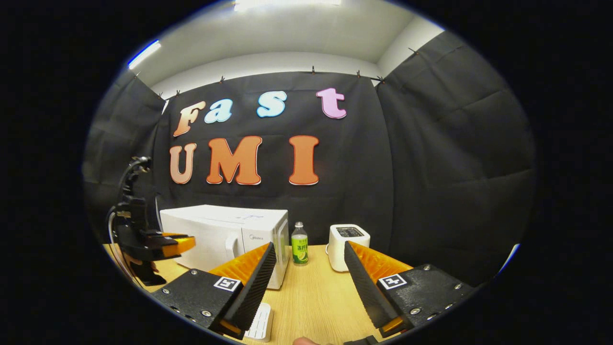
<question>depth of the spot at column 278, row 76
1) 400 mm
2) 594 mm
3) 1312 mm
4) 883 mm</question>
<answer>4</answer>
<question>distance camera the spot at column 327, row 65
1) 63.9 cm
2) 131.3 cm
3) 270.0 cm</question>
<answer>2</answer>
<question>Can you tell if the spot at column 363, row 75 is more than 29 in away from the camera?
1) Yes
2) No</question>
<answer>1</answer>
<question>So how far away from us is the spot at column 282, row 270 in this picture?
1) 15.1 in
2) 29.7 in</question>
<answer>1</answer>
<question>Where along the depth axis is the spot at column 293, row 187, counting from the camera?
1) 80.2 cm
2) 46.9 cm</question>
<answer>1</answer>
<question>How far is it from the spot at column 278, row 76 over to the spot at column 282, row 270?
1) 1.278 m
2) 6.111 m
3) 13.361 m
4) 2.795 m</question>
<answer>1</answer>
